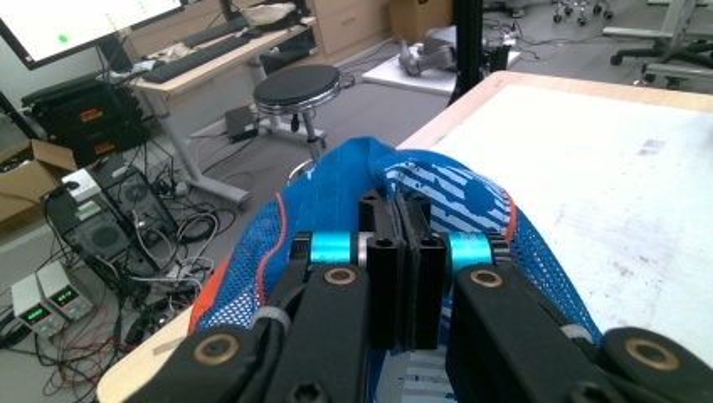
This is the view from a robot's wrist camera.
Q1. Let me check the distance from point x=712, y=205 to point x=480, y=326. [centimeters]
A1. around 57.1 cm

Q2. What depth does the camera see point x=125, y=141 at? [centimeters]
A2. around 238.8 cm

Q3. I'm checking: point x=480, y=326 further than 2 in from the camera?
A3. yes

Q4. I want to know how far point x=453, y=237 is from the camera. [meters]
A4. around 0.090 m

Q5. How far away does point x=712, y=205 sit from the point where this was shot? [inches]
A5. around 17.7 in

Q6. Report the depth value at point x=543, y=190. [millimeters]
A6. around 522 mm

